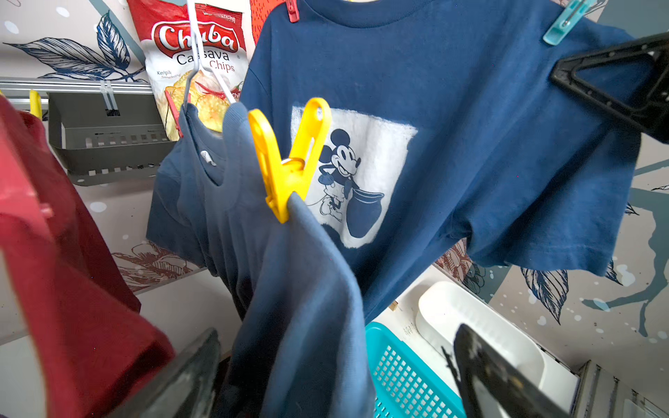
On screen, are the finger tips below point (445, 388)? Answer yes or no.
No.
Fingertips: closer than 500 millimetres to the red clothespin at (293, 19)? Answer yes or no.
Yes.
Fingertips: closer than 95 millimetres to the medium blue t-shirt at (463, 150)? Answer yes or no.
No.
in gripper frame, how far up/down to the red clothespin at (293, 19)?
Up: 150 millimetres.
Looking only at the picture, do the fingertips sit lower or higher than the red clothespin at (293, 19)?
Lower.
